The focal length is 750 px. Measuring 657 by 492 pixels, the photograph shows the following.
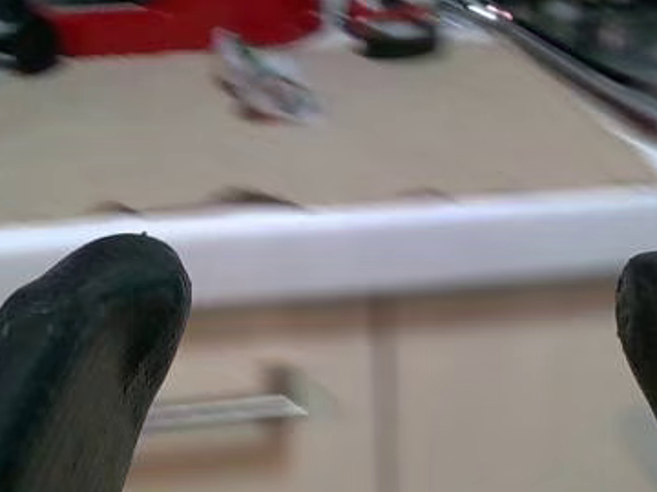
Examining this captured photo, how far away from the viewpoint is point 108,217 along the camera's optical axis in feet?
1.138

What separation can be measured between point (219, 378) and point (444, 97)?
227 mm

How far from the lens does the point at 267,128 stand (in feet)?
1.436

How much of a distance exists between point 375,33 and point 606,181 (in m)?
0.297

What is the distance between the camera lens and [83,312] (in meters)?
0.074

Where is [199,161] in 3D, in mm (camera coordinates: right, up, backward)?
(-69, 46, -401)

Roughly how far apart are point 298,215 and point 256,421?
0.121 metres

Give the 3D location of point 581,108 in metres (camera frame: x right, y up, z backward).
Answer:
(0.150, 0.082, -0.434)

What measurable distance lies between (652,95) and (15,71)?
484 millimetres

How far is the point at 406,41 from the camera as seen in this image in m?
0.571

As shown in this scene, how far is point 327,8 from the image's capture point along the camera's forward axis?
2.317ft

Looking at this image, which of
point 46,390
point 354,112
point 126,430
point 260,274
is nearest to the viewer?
point 46,390

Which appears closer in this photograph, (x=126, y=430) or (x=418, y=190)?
(x=126, y=430)

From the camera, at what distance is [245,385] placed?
1.251 feet

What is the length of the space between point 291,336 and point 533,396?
0.446 ft

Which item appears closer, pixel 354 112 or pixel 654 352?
pixel 654 352

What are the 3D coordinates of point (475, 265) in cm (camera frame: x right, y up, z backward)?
(6.8, -0.9, -34.4)

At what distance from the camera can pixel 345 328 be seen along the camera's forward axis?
37.1 centimetres

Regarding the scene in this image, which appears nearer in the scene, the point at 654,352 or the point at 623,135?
the point at 654,352

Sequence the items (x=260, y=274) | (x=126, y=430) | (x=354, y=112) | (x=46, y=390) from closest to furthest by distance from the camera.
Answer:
1. (x=46, y=390)
2. (x=126, y=430)
3. (x=260, y=274)
4. (x=354, y=112)

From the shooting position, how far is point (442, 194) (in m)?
0.341

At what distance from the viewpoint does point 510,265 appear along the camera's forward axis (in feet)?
1.132
